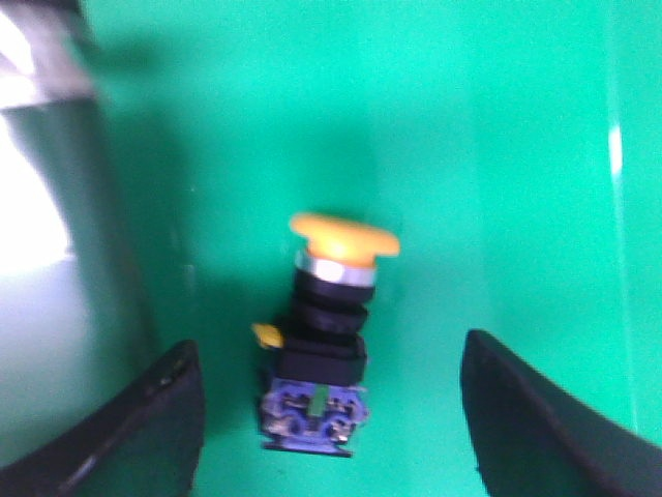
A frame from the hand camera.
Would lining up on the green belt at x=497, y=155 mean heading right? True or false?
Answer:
True.
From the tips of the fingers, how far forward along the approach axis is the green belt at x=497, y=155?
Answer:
The green belt at x=497, y=155: 115 mm.
